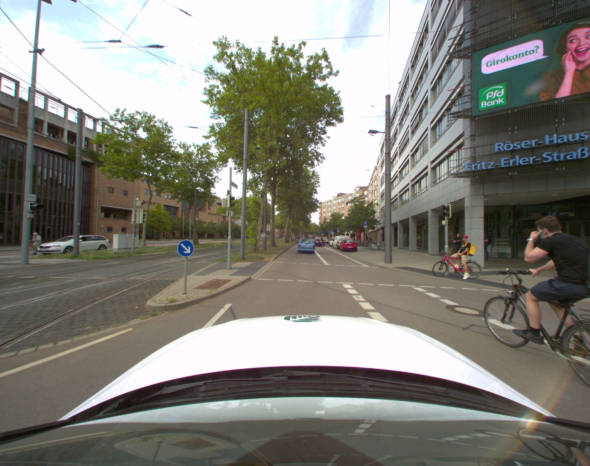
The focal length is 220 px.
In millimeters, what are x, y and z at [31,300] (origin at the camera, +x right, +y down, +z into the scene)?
(-6563, 1664, 5406)

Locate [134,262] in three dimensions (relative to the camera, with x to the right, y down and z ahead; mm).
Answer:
(-9688, 1814, 12992)

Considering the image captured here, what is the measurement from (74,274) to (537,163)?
67.3ft

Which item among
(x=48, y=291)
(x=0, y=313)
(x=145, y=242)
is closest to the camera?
(x=0, y=313)

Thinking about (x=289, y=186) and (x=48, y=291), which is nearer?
(x=48, y=291)

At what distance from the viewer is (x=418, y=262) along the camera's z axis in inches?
559

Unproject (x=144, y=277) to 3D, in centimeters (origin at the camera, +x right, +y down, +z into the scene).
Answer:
(-598, 174, 854)

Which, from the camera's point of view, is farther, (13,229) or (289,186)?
(13,229)

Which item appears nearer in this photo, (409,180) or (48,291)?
(48,291)

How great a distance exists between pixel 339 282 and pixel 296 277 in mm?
1647

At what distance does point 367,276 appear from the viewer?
9173 mm

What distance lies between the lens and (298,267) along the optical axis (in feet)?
36.1

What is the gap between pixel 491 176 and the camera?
35.4 ft

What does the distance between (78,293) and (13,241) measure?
31.8 m

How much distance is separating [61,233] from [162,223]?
33440mm

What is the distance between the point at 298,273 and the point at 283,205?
36343mm

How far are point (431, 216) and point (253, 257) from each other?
1435 centimetres

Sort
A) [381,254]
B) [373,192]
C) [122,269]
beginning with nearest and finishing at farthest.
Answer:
[122,269], [381,254], [373,192]

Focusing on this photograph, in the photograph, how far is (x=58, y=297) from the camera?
5732 mm

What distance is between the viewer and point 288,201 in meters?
42.0

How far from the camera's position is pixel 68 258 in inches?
533

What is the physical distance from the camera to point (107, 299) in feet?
18.4

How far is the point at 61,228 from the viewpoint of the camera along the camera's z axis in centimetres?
2957
